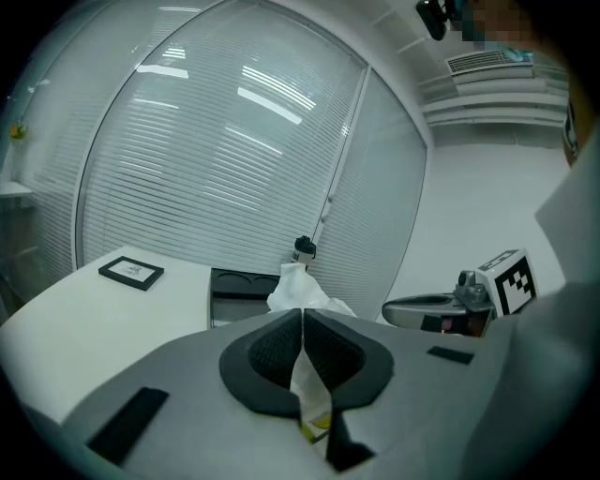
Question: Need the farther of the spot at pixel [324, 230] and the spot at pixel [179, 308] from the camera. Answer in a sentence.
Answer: It's the spot at pixel [324, 230].

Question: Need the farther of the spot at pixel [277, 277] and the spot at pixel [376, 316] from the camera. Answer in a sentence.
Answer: It's the spot at pixel [376, 316].

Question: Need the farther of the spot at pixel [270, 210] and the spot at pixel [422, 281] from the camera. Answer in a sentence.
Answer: It's the spot at pixel [422, 281].

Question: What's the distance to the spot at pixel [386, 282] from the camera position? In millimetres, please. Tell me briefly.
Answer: Depth: 1150 mm.

